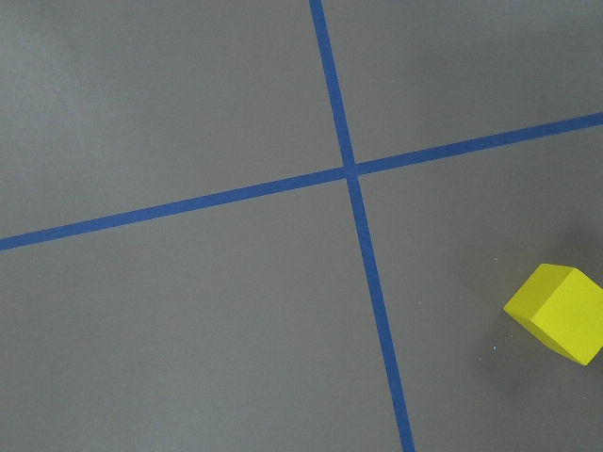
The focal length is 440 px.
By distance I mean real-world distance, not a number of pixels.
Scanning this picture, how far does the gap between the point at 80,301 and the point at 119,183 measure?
0.348 ft

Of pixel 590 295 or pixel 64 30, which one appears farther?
pixel 64 30

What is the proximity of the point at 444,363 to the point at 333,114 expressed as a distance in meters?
0.223

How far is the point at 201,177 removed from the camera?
1.204ft

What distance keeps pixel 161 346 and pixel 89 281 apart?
0.083 m

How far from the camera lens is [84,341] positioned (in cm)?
37.0

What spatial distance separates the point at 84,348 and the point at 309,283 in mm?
199

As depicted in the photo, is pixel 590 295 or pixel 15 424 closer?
pixel 590 295

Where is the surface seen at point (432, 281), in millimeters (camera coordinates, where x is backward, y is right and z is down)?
(-356, 107, 43)

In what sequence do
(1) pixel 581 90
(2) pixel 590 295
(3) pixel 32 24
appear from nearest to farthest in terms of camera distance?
(2) pixel 590 295 < (1) pixel 581 90 < (3) pixel 32 24

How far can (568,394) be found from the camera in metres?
0.349

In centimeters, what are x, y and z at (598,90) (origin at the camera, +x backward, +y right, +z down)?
(-35.2, 24.1, -11.1)

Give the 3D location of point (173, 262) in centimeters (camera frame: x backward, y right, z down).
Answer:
(-36.7, -10.7, 2.9)

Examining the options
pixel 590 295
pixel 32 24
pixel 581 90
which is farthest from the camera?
pixel 32 24

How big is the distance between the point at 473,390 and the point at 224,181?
266 mm

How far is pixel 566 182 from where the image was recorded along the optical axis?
1.155 feet

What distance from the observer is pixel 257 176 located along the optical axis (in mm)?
365

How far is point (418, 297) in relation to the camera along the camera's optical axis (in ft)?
1.169

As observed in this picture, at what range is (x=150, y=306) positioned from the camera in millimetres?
368

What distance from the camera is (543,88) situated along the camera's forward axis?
0.355 m

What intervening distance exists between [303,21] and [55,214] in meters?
0.267

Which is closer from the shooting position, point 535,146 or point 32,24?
point 535,146

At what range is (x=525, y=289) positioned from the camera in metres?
0.340
